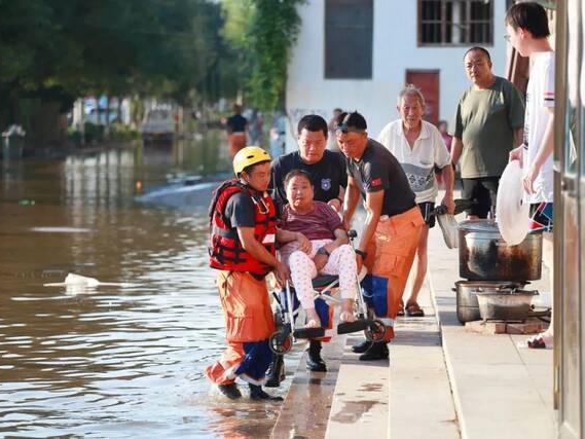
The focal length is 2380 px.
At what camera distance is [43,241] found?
2969cm

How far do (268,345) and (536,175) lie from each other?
206cm

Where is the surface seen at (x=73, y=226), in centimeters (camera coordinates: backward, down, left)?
(-3357, 10, 309)

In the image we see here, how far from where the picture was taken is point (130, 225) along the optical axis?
34186 millimetres

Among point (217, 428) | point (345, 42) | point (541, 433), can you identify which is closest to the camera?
point (541, 433)

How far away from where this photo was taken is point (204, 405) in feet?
44.3

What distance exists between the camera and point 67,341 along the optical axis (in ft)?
56.0

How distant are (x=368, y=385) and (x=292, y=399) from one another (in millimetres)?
445

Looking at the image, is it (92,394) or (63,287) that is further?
(63,287)

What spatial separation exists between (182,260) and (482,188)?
9556 millimetres

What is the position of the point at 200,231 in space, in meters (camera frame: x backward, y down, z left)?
(-32.83, 0.17, 1.26)

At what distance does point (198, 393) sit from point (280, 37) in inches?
1690

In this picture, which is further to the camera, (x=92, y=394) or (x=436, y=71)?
(x=436, y=71)

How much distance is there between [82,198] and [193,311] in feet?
80.5

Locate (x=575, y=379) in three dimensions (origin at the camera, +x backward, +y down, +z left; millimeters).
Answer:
(-8626, 581, -1024)

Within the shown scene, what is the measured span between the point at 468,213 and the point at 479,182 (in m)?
0.47

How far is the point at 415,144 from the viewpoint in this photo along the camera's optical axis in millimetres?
16627

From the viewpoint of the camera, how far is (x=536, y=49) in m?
12.8

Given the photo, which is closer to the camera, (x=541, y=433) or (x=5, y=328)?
(x=541, y=433)

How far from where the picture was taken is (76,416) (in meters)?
12.9

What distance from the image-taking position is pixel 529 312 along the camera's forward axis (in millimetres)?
14483

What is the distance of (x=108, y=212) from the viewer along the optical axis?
3826cm

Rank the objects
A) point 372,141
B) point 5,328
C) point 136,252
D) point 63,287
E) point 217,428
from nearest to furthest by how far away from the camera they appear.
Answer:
point 217,428
point 372,141
point 5,328
point 63,287
point 136,252
